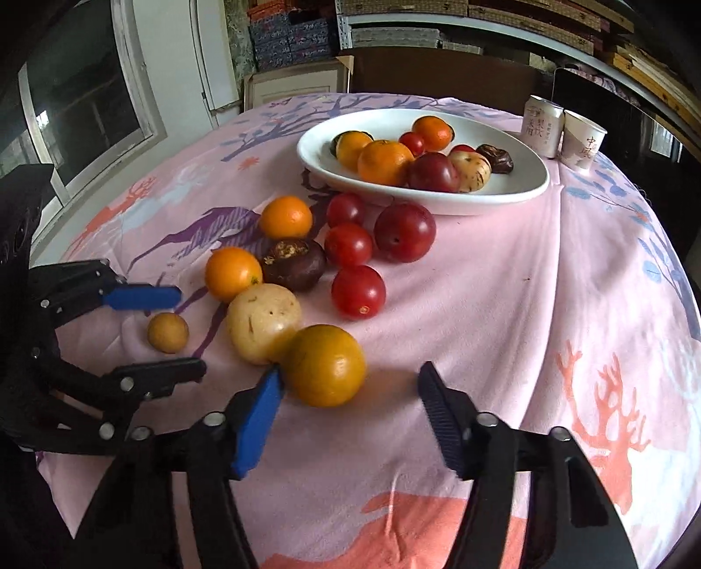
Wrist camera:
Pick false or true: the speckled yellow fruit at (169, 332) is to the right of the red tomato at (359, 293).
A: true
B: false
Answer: B: false
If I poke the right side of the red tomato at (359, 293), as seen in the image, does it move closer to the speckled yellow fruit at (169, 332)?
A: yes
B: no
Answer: A: yes
